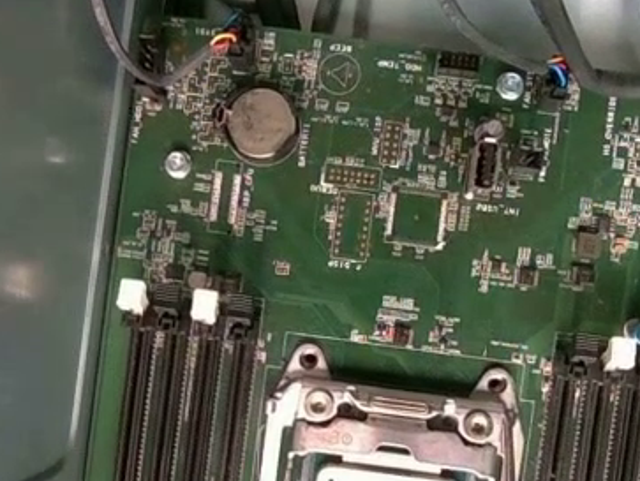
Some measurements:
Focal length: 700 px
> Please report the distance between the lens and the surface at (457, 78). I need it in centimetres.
21.0
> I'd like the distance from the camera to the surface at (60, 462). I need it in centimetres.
19.6
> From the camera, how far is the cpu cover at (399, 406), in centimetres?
19.6
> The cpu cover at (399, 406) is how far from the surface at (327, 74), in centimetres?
10.0
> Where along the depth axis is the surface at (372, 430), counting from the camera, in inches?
7.7
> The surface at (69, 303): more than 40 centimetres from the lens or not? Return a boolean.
false
